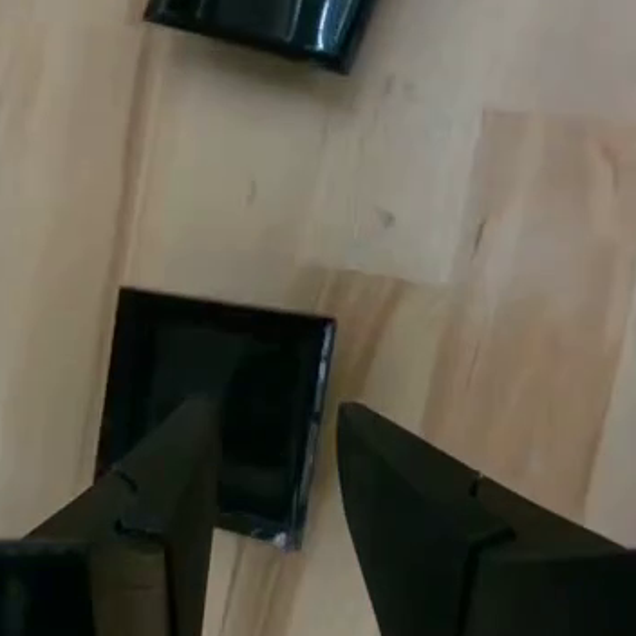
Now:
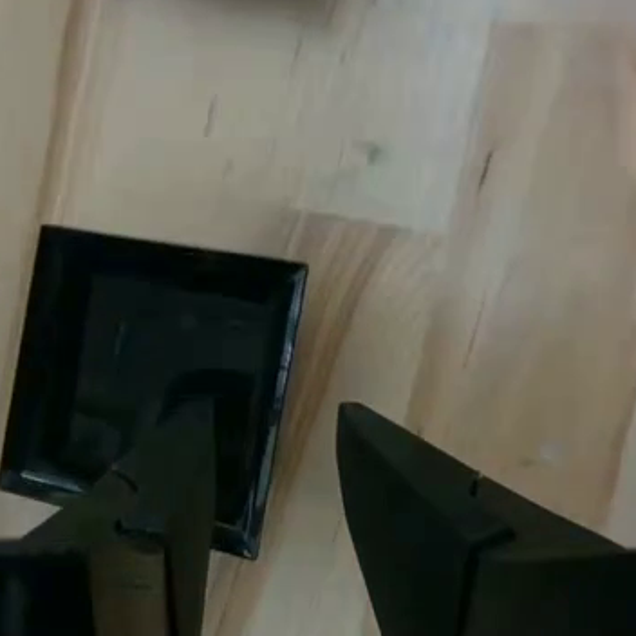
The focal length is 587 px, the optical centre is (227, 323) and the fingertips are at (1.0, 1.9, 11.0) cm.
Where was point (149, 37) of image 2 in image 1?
[200, 128]
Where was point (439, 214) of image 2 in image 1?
[442, 270]
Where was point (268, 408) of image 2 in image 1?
[307, 431]
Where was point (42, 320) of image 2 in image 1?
[121, 365]
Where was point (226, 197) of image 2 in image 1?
[266, 258]
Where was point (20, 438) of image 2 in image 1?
[108, 458]
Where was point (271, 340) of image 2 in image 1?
[307, 381]
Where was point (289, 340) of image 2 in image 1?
[322, 380]
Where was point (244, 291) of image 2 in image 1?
[283, 340]
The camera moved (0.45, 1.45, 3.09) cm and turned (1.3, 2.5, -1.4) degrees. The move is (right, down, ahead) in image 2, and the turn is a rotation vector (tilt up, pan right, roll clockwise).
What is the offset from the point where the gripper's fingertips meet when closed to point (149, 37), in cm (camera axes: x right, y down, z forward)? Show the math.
In image 1: (200, 128)
Lens distortion: small
Corrected for the turn = (200, 128) rotated by (-1.3, -2.5, 1.4) degrees = (179, 141)
Shift in y = 141 − 37 = 104 px
Pixels from centre = 141 − 323 = -182 px
Depth = (focal length × move down − pixels from centre × move ahead) / shift = (587 × 1.45 − (-182) × 3.09) / 104 = (851.15 − (-562.38)) / 104 = 1413.53 / 104 = 13.6 cm
Right of the camera = (x − centre x) × depth / focal length = (149 − 227) × 13.6 / 587 = -1.8 cm
Down from the camera = (y − centre y) × depth / focal length = (37 − 323) × 13.6 / 587 = -6.6 cm
From the fingertips = (right, down, depth) − fingertips = (-1.8, -6.6, 13.6) − (1.0, 1.9, 11.0) = (-2.8, -8.5, 2.6) cm
Would closing now pinch that exact spot? no
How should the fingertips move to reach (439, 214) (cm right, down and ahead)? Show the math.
In image 1: (442, 270)
Lens distortion: small
Corrected for the turn = (442, 270) rotated by (-1.3, -2.5, 1.4) degrees = (414, 289)
Shift in y = 289 − 214 = 75 px
Pixels from centre = 289 − 323 = -34 px
Depth = (focal length × move down − pixels from centre × move ahead) / shift = (587 × 1.45 − (-34) × 3.09) / 75 = (851.15 − (-105.06)) / 75 = 956.21 / 75 = 12.7 cm
Right of the camera = (x − centre x) × depth / focal length = (439 − 227) × 12.7 / 587 = 4.6 cm
Down from the camera = (y − centre y) × depth / focal length = (214 − 323) × 12.7 / 587 = -2.4 cm
From the fingertips = (right, down, depth) − fingertips = (4.6, -2.4, 12.7) − (1.0, 1.9, 11.0) = (3.6, -4.3, 1.7) cm
Would closing now pinch that exact spot? no
